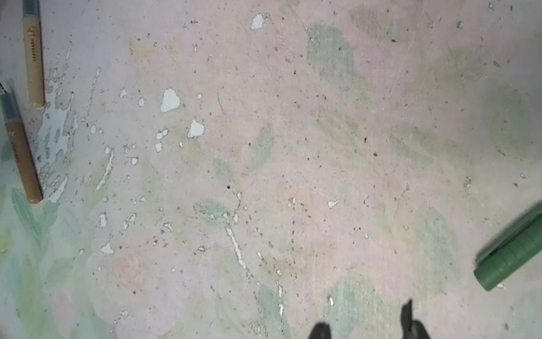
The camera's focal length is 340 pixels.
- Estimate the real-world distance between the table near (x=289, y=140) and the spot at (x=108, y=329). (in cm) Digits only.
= 24.6
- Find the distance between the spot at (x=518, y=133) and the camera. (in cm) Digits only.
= 16.8
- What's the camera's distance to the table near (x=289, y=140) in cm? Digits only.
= 25.4
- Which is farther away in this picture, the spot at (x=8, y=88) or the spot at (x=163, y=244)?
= spot at (x=8, y=88)
